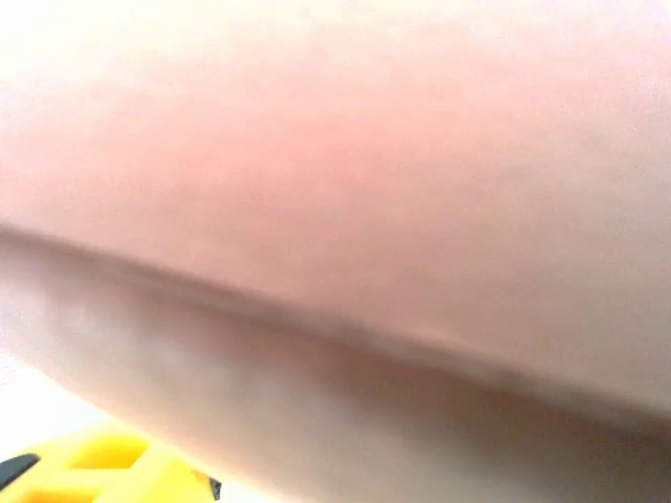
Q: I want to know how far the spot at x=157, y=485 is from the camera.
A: roughly 0.057 m
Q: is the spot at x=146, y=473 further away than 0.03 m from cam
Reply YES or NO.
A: YES
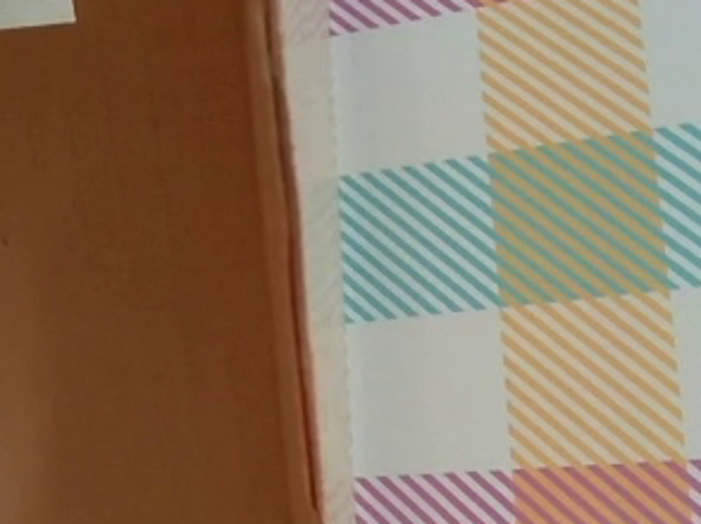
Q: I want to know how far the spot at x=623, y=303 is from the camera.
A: roughly 0.493 m
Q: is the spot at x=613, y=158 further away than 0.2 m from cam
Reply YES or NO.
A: YES
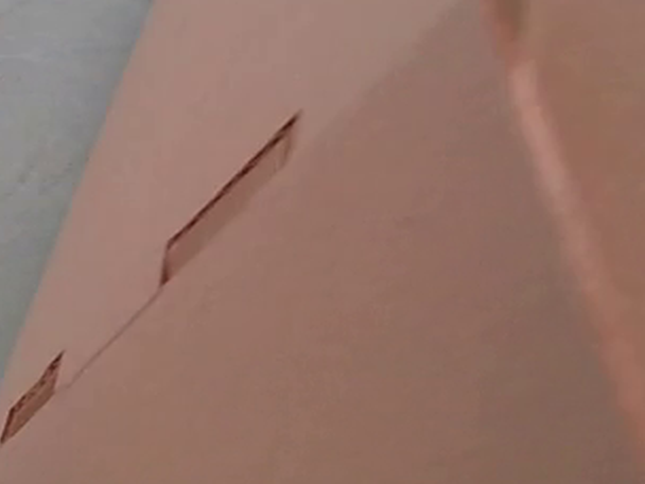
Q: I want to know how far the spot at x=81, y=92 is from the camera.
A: roughly 0.181 m
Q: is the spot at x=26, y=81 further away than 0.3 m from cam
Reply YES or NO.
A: NO
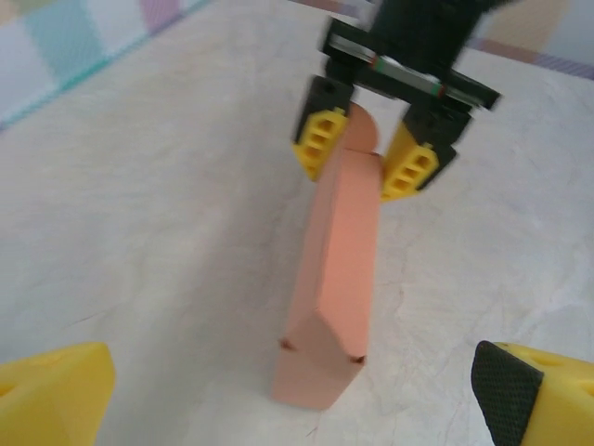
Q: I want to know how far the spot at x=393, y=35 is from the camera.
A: roughly 0.193 m
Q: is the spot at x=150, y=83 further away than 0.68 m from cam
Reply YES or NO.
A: NO
